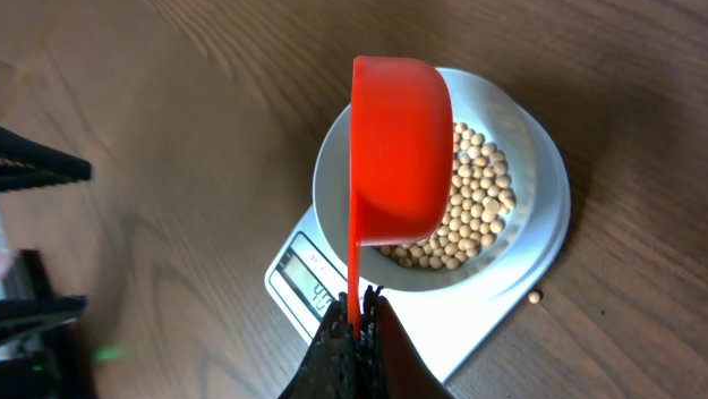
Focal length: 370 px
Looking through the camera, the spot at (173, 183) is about 41 cm away.
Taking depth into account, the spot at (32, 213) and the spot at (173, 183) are 33 cm apart.
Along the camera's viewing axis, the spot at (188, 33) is 45 cm out.
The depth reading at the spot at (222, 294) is 35 cm.
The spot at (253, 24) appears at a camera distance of 40 cm.
